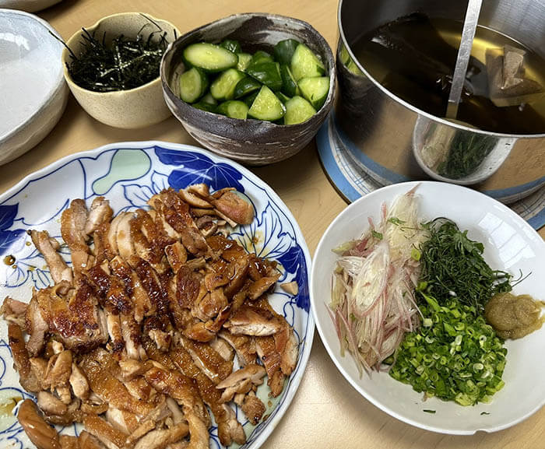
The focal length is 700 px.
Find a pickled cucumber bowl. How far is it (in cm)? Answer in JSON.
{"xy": [259, 94], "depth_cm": 55.5}
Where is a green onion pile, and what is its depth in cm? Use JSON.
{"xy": [451, 354], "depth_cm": 49.5}
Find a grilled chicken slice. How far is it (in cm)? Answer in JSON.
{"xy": [210, 398], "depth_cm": 50.5}
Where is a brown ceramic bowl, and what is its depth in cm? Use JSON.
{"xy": [248, 130], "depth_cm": 52.5}
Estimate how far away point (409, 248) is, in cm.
53.9
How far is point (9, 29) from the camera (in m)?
0.663
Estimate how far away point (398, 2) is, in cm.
62.8
